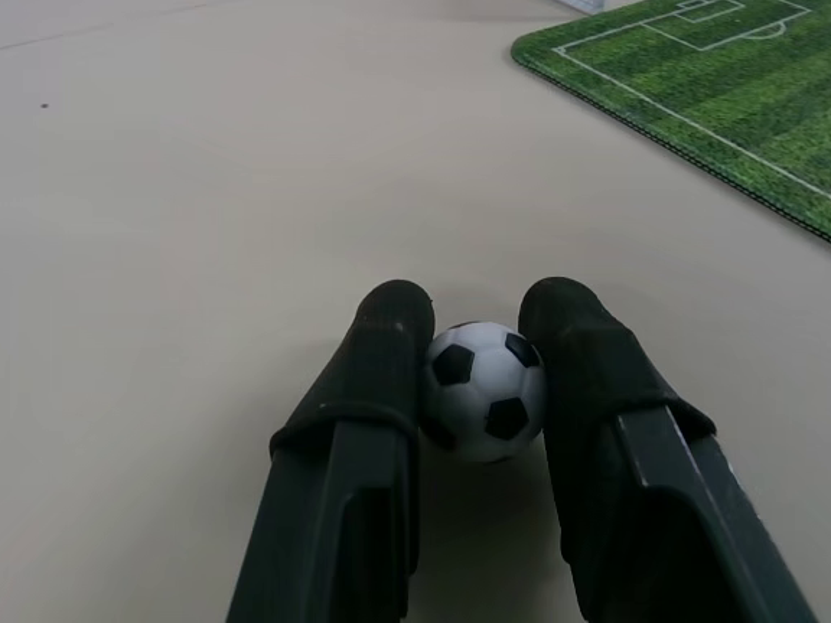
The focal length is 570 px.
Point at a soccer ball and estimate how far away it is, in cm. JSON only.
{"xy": [479, 388], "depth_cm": 7.8}
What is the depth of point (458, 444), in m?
0.080
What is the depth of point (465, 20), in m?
0.233
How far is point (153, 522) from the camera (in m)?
0.086
